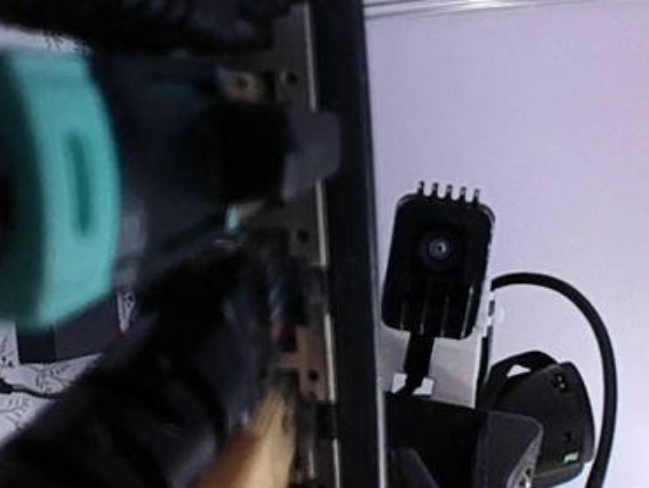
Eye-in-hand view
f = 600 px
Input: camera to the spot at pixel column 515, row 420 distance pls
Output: About 19.6 cm.
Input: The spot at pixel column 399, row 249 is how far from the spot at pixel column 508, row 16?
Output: About 75.3 cm.
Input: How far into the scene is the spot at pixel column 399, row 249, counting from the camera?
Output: About 21.1 cm.
